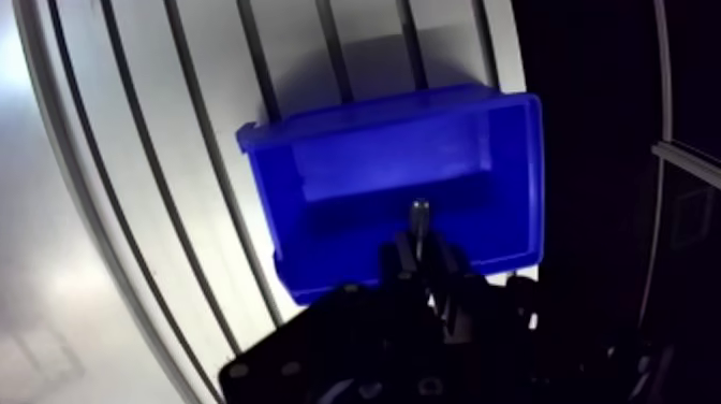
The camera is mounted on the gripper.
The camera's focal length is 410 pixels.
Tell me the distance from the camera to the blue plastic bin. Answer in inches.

11.3 inches

